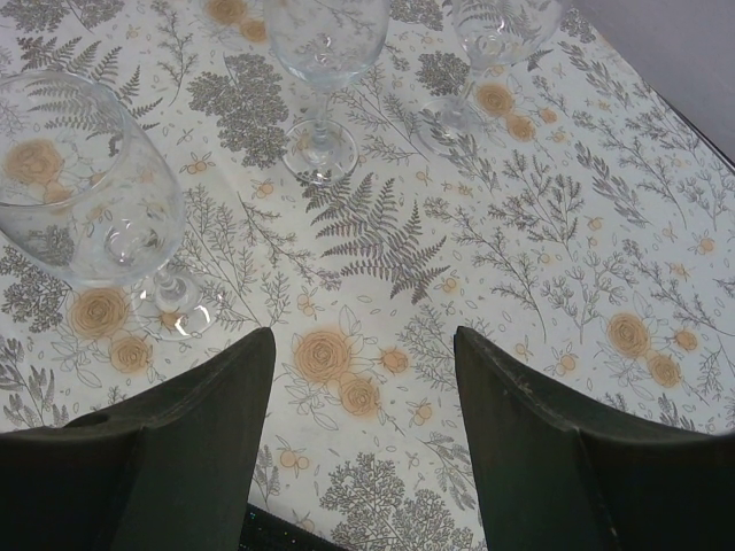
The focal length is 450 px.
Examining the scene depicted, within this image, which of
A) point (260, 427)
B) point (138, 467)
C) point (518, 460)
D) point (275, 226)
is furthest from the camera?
point (275, 226)

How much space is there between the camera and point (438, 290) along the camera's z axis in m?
0.380

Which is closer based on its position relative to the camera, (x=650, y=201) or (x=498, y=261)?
(x=498, y=261)

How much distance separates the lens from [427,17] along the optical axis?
0.488 meters

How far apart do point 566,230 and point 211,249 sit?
1.041 feet

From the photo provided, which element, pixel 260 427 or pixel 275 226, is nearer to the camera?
pixel 260 427

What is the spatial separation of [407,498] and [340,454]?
57mm

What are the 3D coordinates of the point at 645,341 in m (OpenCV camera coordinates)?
(0.243, 0.053, 0.391)

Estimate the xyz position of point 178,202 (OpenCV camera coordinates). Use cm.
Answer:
(-9.6, -3.9, 22.7)

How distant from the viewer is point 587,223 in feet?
1.393

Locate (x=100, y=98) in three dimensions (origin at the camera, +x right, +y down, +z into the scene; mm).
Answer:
(-110, -75, 184)

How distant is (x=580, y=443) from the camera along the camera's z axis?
6.2cm

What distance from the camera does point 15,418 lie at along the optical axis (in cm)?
30.6

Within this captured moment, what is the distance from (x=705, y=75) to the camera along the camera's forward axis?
0.475m

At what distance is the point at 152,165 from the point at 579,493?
20.2 centimetres

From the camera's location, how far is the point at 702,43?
0.462 m

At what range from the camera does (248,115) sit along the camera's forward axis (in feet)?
1.359

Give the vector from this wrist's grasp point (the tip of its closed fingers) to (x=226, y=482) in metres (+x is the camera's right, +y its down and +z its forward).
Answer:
(-0.030, 0.026, -0.049)

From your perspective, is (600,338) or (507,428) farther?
(600,338)

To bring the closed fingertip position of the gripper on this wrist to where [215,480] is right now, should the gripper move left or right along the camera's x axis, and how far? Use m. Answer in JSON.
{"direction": "left", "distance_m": 0.030}

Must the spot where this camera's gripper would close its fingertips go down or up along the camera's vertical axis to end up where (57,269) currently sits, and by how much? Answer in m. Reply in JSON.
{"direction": "up", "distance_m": 0.024}

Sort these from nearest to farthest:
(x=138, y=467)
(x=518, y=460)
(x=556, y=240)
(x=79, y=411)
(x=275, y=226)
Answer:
(x=138, y=467) → (x=518, y=460) → (x=79, y=411) → (x=275, y=226) → (x=556, y=240)

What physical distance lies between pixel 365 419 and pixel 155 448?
0.283 meters

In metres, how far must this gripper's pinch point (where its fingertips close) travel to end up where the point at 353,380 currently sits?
0.205

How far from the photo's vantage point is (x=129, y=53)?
42.1 centimetres

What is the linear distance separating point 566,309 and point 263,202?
0.278 m

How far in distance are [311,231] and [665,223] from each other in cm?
34.3
